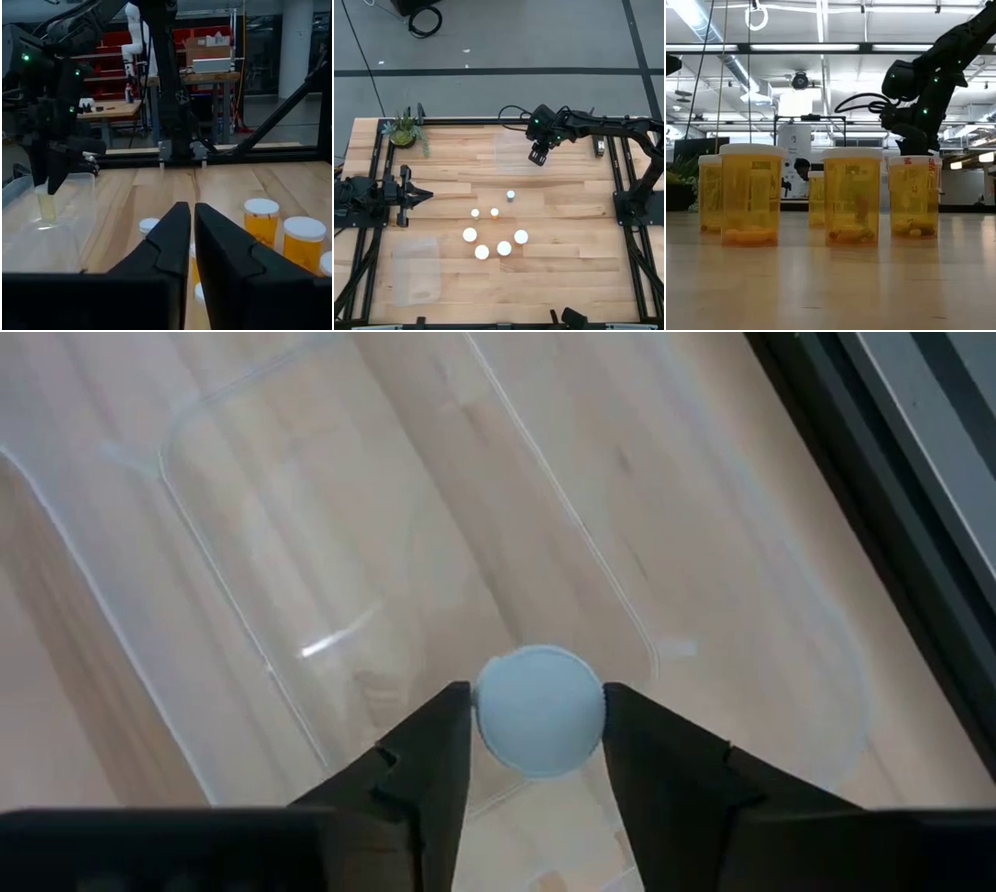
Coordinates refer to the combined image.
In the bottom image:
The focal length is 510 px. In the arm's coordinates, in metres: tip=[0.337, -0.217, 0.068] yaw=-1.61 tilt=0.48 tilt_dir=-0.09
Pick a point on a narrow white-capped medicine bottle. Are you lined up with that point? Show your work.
Narrow white-capped medicine bottle: at (536, 710)
Where the gripper would land: (538, 699)
Gap right in the image: about 0.000 m
Gap up in the image: about -0.002 m
Image right, in the arm's axes = (cos(yaw), sin(yaw)) = (cos(-1.61), sin(-1.61)) = (-0.039, -0.999)
Image up, in the arm's axes = (-sin(yaw), cos(yaw)) = (0.999, -0.039)
Move = gap right * image right + gap up * image up = 0.000 * (-0.039, -0.999) + (-0.002) * (0.999, -0.039) = (-0.002, 0.000) m
New position = tip + move = (0.337, -0.217) + (-0.002, 0.000) = (0.335, -0.217) m
Length of the move = sqrt((-0.002)^2 + 0.000^2) = 0.002 m
Lined up (within 0.02 m)? 0.002 < 0.02, so yes
